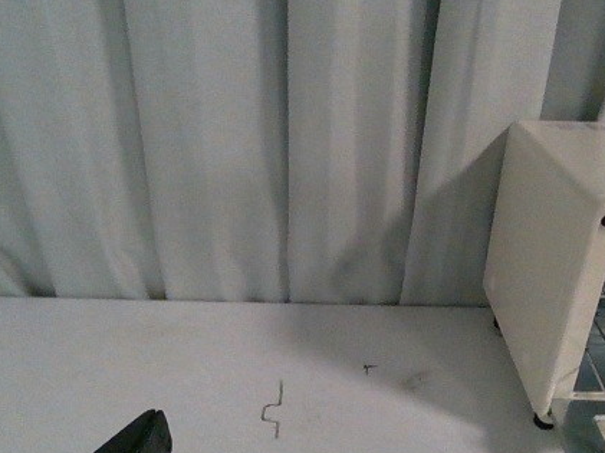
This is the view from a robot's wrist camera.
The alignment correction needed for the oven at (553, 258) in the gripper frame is 14.5 centimetres to the right and 11.2 centimetres down.
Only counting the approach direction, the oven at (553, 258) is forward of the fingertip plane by 28.8 centimetres.
